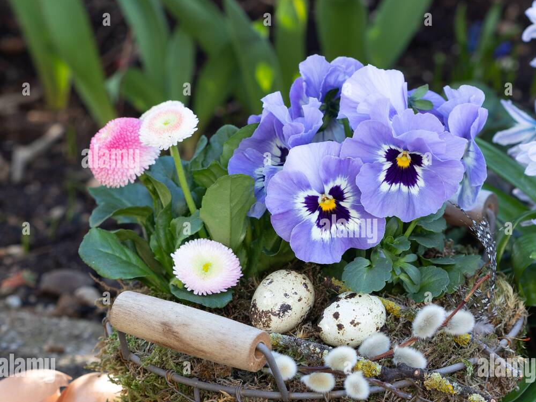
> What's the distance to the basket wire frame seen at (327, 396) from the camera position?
0.50 m.
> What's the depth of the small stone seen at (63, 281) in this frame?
0.80 m.
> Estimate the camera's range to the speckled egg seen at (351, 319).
0.51 m.
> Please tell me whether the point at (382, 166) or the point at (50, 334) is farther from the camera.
The point at (50, 334).
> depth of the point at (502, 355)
0.54 m.
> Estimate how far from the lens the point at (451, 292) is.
0.54 m.
